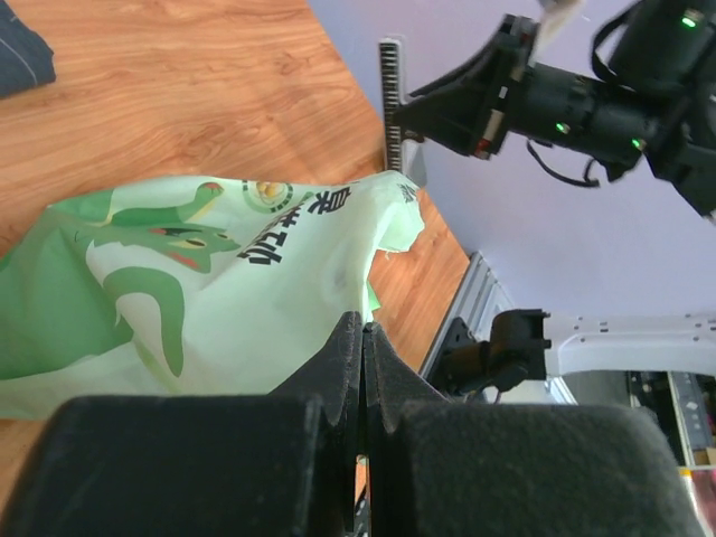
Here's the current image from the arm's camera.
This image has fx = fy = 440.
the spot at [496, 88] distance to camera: 13 in.
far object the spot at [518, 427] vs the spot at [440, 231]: The spot at [440, 231].
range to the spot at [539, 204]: 30 in.
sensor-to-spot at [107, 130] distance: 14 in.
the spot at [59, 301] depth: 10 in.
